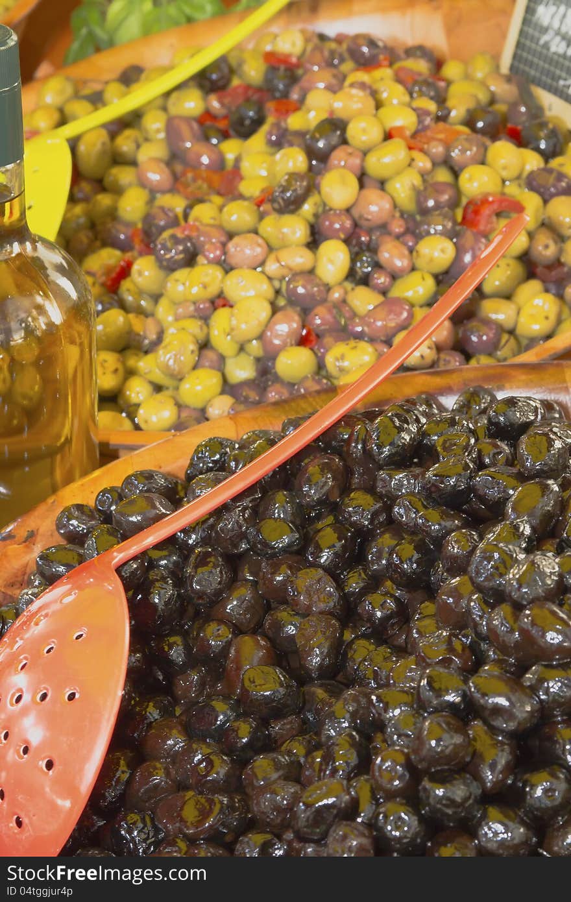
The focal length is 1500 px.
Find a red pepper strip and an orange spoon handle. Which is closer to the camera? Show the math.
Red pepper strip: at (207, 182), depth ~ 79.3 cm
Orange spoon handle: at (331, 407), depth ~ 55.9 cm
Depths: 55.9 < 79.3
Closer: orange spoon handle
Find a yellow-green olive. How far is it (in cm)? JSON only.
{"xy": [349, 356], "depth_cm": 68.8}
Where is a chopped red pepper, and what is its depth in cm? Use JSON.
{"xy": [427, 135], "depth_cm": 76.1}
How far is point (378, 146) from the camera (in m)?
0.741
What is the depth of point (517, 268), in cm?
72.7
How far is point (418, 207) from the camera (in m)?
0.736
